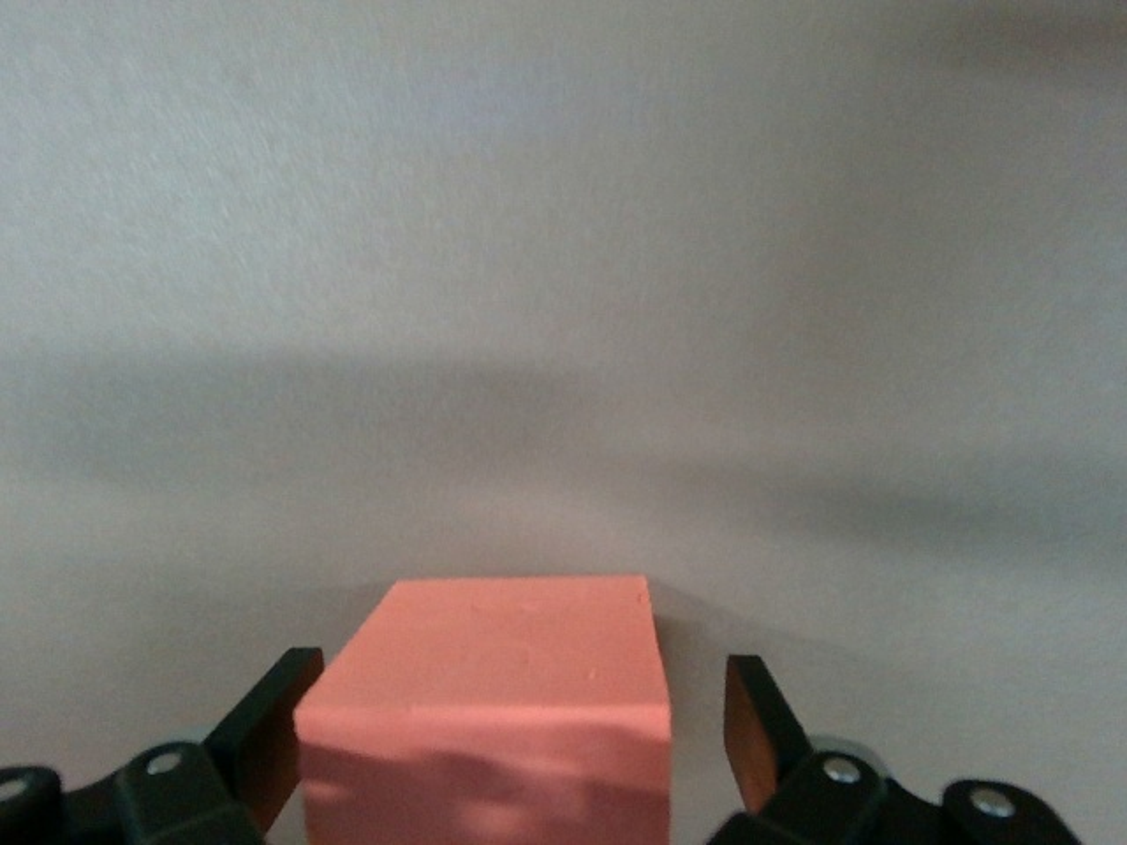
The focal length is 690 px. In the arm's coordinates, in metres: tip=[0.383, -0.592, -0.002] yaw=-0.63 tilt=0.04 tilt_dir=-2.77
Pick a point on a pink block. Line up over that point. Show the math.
Pink block: at (490, 712)
Where the gripper would land: (527, 682)
Error right in the image ≈ 0.000 m
Error up in the image ≈ 0.024 m, ignoring height (the point only appears below the landing spot because of the viewpoint)
Image right, in the arm's axes = (cos(yaw), sin(yaw)) = (cos(-0.63), sin(-0.63)) = (0.808, -0.589)
Image up, in the arm's axes = (-sin(yaw), cos(yaw)) = (0.589, 0.808)
Move = error right × image right + error up × image up = 0.000 × (0.808, -0.589) + 0.024 × (0.589, 0.808) = (0.014, 0.019) m
New position = tip + move = (0.383, -0.592) + (0.014, 0.019) = (0.397, -0.573) m
Distance to move = √(0.014² + 0.019²) = 0.024 m
Lined up already (within 0.02 m)? 0.024 ≥ 0.02, so no
